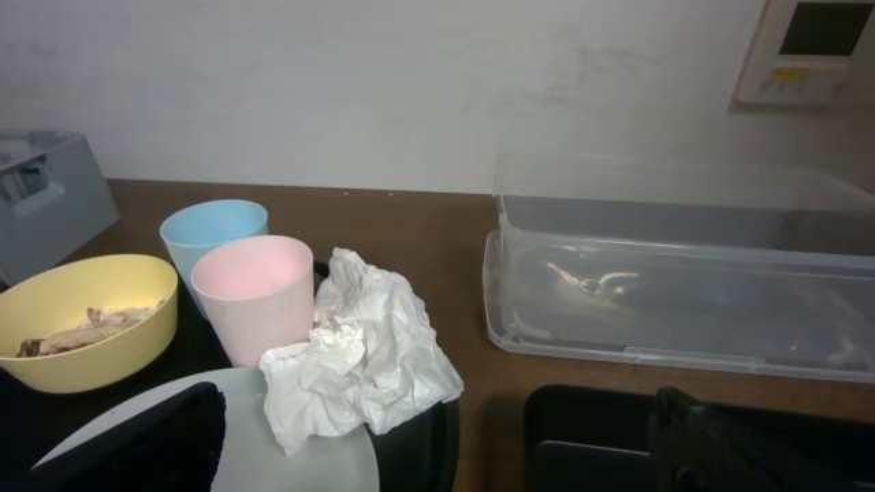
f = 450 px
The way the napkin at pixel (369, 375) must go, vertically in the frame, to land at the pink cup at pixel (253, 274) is up.
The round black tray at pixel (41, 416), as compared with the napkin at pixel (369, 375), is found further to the left in the image.
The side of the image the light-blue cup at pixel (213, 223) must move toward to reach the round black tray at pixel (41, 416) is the left.
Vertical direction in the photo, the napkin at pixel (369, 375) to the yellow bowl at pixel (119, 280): up.
